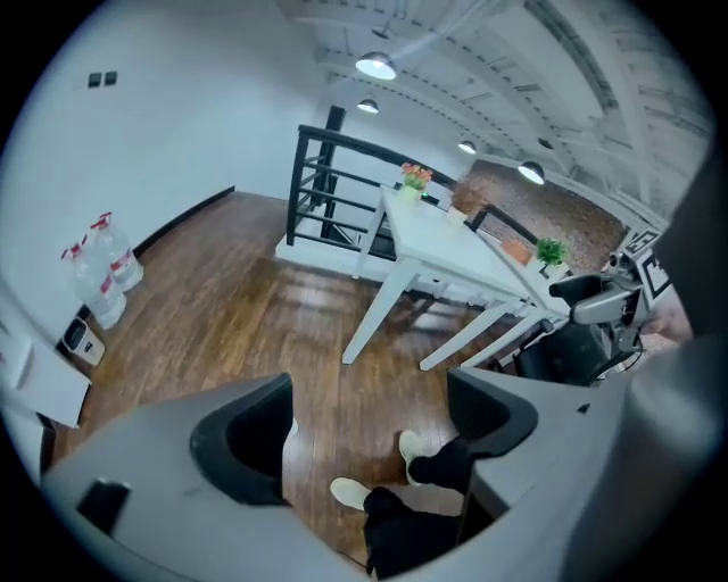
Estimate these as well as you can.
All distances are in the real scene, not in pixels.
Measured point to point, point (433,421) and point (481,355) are 56.4 cm apart.
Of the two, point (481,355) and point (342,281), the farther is point (342,281).
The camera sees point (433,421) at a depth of 83.9 cm.
